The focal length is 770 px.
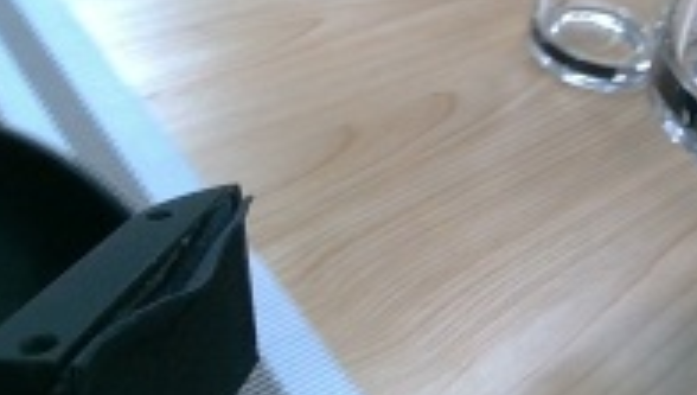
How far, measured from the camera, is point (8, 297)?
19.9 cm

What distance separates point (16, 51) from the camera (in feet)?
0.936

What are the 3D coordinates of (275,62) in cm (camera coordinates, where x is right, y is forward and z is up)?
(-2.5, 29.1, 4.9)

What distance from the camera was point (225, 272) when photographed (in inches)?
3.48

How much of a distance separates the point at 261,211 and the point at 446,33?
12.1 centimetres

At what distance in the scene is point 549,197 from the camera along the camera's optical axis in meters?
0.247

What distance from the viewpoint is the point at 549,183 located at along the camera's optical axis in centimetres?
25.2

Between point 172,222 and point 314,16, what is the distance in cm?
23.8

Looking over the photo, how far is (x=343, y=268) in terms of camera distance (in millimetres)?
223

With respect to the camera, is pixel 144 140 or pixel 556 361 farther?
pixel 144 140

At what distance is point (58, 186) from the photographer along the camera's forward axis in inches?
8.10

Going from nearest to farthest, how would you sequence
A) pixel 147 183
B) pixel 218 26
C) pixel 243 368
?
pixel 243 368 → pixel 147 183 → pixel 218 26

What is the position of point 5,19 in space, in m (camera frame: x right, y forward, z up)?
(-0.117, 0.298, 0.063)

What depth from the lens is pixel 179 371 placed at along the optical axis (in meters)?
0.081

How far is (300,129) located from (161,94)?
0.048m

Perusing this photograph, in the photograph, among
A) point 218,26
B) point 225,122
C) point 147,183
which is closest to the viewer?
point 147,183

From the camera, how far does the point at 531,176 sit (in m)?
0.253

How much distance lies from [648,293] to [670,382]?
0.031 m

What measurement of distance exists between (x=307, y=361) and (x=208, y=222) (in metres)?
0.116

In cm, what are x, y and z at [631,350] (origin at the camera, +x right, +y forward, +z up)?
(7.8, 20.5, -4.3)

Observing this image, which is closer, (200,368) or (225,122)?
(200,368)

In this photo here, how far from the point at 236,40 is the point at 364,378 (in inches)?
5.92

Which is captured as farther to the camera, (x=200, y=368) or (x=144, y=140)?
(x=144, y=140)
